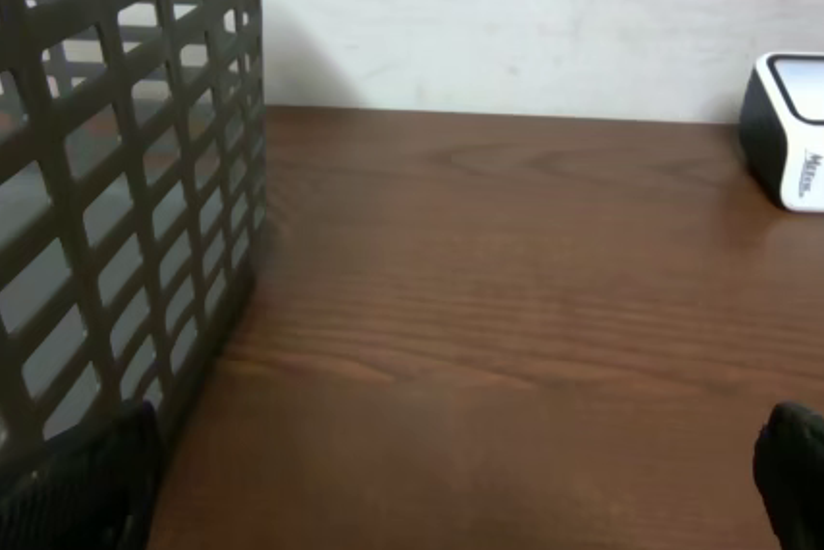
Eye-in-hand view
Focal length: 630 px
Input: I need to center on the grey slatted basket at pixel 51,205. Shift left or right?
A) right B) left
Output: B
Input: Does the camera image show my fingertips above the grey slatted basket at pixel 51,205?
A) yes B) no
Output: B
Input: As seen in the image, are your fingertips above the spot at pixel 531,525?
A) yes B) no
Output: A
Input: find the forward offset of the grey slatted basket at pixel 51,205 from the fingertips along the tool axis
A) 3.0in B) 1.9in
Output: A
